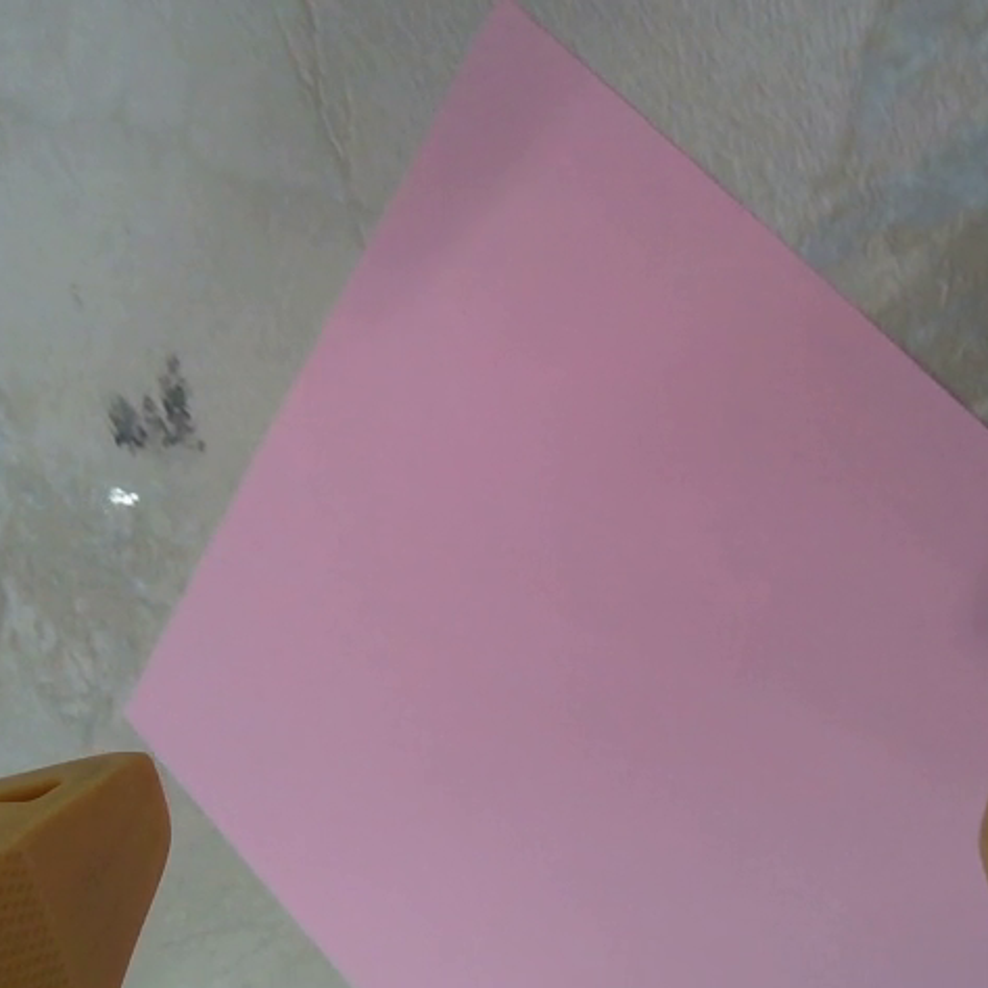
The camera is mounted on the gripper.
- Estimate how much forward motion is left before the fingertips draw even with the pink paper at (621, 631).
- 1.7 in
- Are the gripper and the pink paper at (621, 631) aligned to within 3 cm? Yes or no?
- yes
